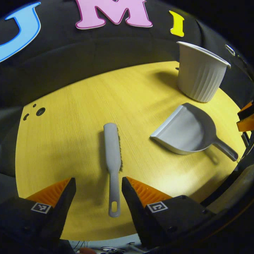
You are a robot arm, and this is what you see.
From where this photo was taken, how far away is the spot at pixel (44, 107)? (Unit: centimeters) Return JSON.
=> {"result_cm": 37}
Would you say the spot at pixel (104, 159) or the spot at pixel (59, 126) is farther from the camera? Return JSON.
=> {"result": "spot at pixel (59, 126)"}
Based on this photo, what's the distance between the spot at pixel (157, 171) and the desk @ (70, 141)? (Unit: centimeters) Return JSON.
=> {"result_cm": 27}
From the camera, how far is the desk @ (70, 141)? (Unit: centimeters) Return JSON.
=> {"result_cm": 30}
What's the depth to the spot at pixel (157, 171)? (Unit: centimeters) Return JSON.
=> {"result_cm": 26}
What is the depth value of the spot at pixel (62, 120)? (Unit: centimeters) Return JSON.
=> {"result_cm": 34}
